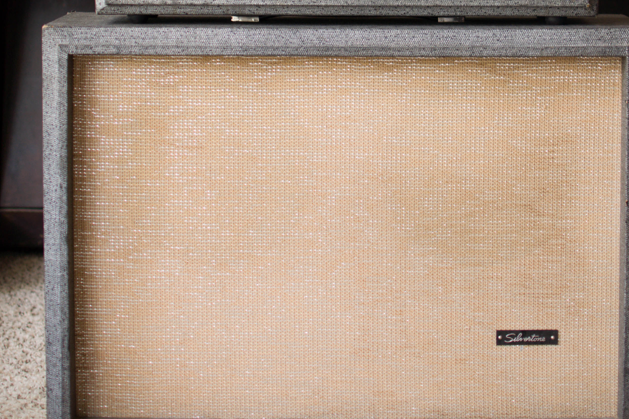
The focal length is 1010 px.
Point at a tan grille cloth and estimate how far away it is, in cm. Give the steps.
Pixel: (345, 236)
Endpoints: (77, 240), (617, 236)
Apparent size = √((617 - 77)² + (240 - 236)²) = 540 px
True size ≈ 67.9 cm
Distance from the camera = focal length × true size / apparent size = 1010 × 67.9 / 540 = 127.0 cm
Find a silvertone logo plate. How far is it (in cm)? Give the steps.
Pixel: (526, 337)
Endpoints: (496, 338), (558, 336)
Apparent size = √((558 - 496)² + (338 - 336)²) = 62 px
True size ≈ 7.9 cm
Distance from the camera = focal length × true size / apparent size = 1010 × 7.9 / 62 = 128.7 cm
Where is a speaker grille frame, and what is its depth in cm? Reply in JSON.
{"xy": [352, 43], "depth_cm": 123.9}
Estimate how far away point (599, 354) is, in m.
1.284
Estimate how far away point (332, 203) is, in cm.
126.7
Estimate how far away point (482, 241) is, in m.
1.274
